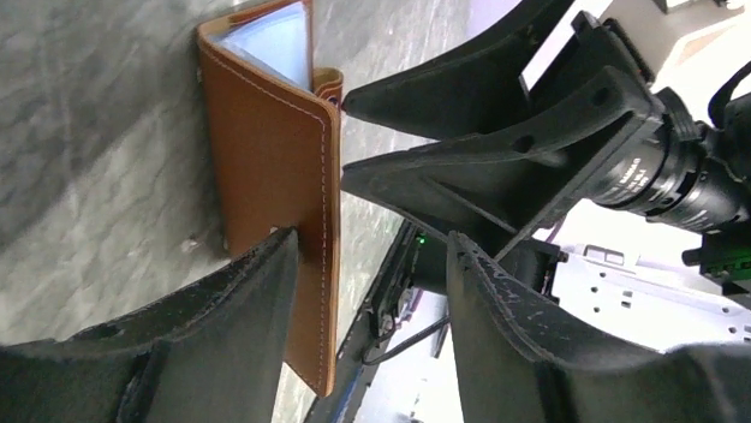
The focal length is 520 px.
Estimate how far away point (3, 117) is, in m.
0.122
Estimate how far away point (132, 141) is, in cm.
16.2
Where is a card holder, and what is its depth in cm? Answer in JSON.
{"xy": [272, 108], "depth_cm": 15.0}
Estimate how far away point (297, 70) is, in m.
0.233
